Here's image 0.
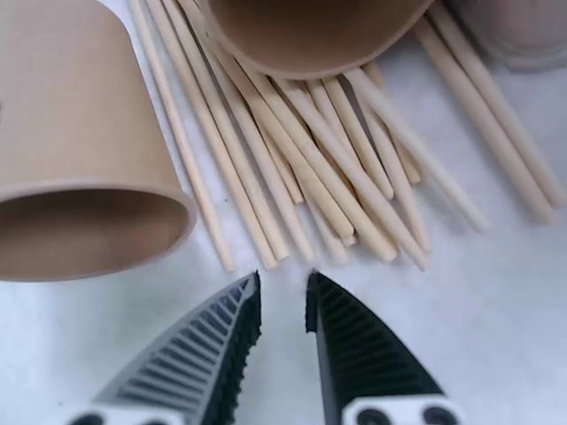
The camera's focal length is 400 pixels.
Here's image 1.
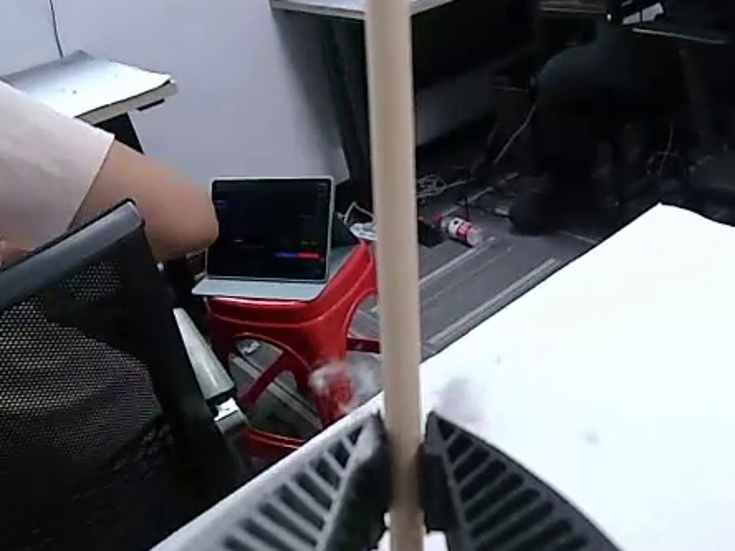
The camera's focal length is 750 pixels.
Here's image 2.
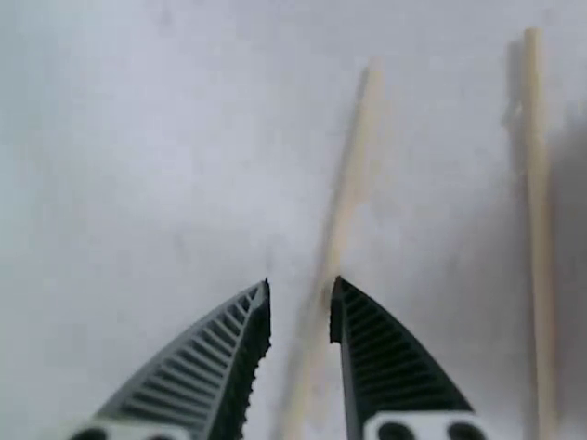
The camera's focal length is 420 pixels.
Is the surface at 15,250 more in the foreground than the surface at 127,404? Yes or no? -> No.
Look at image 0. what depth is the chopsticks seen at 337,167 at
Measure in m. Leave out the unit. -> 0.147
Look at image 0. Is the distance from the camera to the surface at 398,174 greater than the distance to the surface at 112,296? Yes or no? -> No.
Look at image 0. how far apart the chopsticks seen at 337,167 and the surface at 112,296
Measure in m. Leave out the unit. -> 0.109
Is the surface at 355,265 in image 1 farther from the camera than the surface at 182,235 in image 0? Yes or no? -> Yes.
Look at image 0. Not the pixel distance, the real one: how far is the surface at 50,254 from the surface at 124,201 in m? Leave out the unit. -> 0.031
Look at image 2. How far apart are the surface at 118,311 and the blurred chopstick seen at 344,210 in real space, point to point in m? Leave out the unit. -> 0.087
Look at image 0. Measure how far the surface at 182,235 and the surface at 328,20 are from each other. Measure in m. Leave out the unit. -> 0.096
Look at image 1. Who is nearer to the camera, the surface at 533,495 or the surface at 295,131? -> surface at 533,495
